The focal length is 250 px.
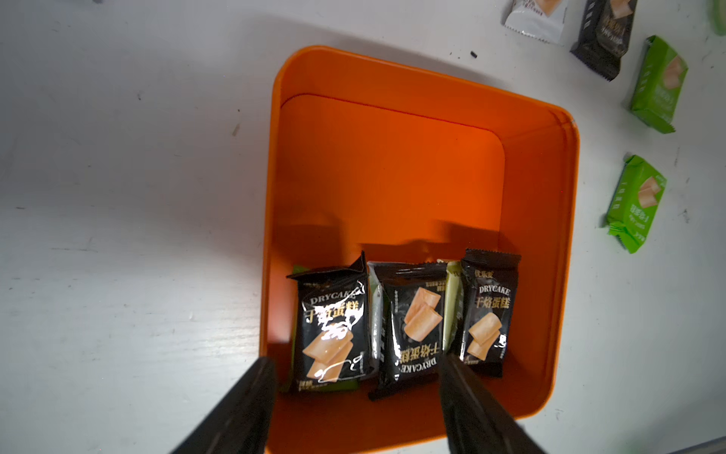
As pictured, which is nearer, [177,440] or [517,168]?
[177,440]

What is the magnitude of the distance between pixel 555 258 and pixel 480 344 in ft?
0.24

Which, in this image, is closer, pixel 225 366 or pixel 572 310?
pixel 225 366

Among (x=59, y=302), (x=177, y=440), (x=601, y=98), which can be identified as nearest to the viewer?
(x=59, y=302)

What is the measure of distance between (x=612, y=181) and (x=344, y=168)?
0.28m

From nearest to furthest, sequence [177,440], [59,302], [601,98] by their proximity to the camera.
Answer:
[59,302] < [177,440] < [601,98]

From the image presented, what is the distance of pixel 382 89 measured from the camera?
149 mm

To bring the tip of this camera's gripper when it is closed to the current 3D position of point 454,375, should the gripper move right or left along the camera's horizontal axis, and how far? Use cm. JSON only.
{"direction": "right", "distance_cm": 3.1}

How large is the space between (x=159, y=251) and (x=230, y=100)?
9.4 cm

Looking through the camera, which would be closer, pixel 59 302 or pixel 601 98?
pixel 59 302

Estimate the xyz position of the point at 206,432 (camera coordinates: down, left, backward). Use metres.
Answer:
(0.047, 0.037, -0.061)

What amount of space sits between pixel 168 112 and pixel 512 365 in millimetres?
282

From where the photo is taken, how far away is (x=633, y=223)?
249mm

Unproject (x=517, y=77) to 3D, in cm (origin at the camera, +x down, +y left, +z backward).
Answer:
(-11.4, -13.3, -21.4)

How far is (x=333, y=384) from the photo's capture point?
15.5cm

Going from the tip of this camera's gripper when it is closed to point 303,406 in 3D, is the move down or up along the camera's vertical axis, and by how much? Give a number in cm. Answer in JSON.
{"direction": "down", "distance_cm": 5.6}

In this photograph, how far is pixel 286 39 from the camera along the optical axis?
16.2 centimetres

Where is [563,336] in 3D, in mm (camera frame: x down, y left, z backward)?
(106, -202, -251)

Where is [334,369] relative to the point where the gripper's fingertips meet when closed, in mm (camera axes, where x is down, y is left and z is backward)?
(30, 15, -53)

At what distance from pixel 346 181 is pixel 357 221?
1.07 inches

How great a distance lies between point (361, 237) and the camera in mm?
183

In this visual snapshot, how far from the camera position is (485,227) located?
0.21 m

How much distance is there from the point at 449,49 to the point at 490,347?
0.689 ft

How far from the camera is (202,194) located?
0.15 metres

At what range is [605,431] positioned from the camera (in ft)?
0.92

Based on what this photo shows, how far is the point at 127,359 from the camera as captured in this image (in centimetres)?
14.8

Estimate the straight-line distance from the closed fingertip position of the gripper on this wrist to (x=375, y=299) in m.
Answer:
0.08
